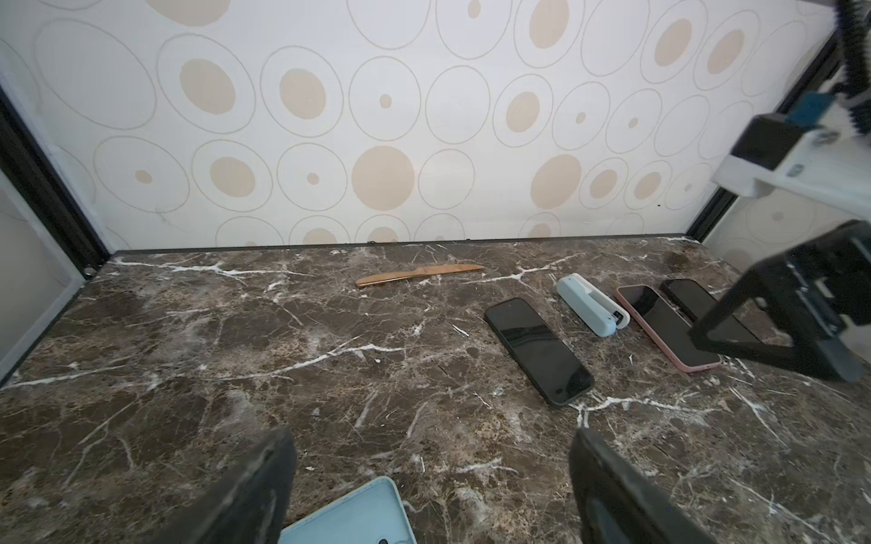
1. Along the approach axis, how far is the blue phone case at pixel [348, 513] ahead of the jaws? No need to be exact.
84mm.
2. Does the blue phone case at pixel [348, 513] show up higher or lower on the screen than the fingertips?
Lower.
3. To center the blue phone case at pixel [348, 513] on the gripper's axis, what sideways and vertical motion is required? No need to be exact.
68mm to the left and 198mm down.
